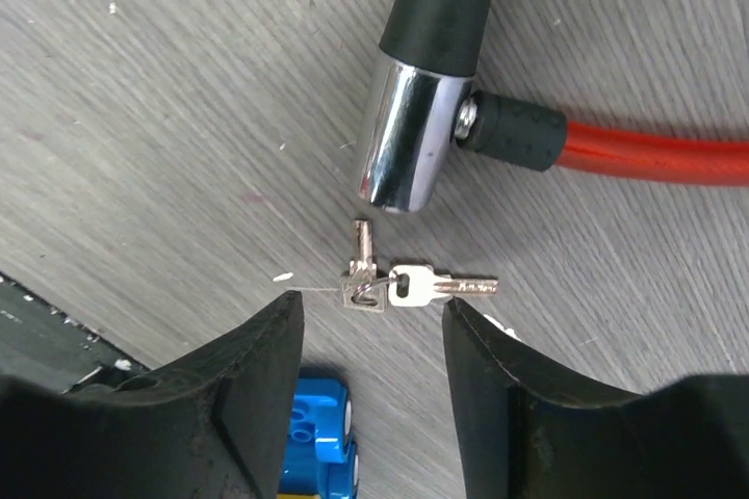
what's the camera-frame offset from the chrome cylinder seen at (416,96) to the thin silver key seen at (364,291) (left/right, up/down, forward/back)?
0.015 meters left; 0.052 meters down; 0.068 meters forward
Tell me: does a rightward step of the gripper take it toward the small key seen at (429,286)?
yes
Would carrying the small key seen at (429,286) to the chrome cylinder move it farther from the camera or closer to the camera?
closer
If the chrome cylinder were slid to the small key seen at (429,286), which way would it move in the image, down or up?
down
